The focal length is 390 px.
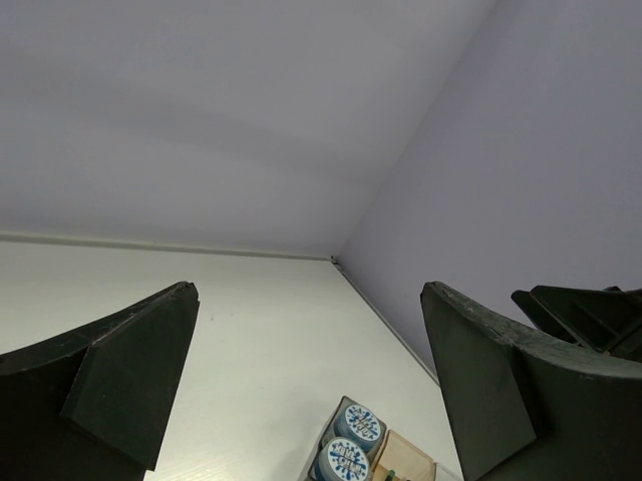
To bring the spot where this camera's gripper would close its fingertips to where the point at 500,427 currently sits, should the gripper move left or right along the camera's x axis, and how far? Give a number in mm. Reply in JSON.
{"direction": "right", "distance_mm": 44}

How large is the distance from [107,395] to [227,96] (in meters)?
0.695

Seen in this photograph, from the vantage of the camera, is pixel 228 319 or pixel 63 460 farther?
pixel 228 319

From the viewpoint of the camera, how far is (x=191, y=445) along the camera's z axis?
48.2cm

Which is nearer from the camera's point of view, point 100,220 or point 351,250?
point 100,220

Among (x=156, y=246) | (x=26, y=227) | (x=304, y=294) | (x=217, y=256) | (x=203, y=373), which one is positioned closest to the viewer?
(x=203, y=373)

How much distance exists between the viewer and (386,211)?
1.019 meters

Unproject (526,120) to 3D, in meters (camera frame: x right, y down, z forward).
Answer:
(0.407, -0.253, 0.783)

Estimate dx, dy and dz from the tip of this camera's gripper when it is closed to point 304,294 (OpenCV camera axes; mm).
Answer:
(-39, 94, 757)

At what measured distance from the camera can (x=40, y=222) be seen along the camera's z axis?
2.132ft

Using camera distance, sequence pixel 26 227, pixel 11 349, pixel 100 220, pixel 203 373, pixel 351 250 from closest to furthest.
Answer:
pixel 11 349 → pixel 203 373 → pixel 26 227 → pixel 100 220 → pixel 351 250

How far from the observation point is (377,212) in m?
1.040

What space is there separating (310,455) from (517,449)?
0.549 m

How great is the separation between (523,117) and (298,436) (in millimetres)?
729

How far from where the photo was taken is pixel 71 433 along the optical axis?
0.077 meters

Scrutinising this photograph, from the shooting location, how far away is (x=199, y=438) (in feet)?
1.625

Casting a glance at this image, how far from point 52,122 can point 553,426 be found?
700 mm

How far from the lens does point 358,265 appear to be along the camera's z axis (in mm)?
1078

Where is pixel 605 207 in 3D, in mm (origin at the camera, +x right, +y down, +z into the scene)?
(499, -68, 688)

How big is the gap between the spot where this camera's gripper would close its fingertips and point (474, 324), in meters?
0.067

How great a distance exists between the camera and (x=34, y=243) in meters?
0.620

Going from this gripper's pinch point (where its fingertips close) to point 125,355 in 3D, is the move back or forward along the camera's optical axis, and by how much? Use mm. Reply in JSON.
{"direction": "back", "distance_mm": 52}

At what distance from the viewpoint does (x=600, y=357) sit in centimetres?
7.4

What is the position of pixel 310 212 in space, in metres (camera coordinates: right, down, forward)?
(-0.036, -0.088, 1.045)

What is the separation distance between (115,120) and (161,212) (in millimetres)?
208

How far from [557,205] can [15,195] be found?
0.933 meters

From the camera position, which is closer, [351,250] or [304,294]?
[304,294]
